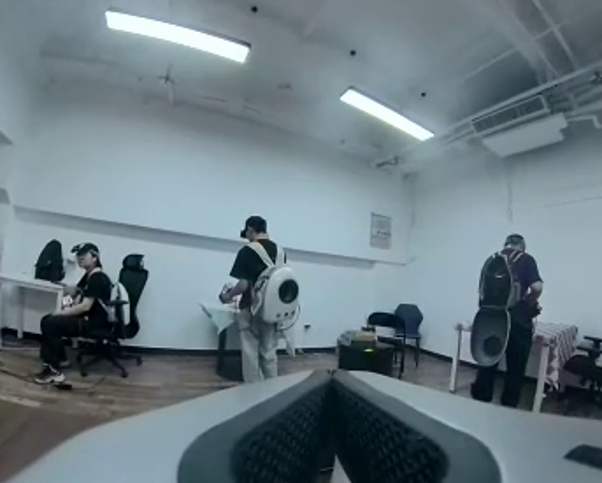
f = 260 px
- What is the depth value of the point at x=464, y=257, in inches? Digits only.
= 144.1
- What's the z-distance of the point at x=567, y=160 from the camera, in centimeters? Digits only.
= 232.5
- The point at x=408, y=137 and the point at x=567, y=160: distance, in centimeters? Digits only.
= 239.7
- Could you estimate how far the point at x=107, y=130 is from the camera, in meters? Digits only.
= 3.042
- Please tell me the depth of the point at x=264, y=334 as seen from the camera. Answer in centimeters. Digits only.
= 221.1
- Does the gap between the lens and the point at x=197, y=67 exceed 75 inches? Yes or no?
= yes
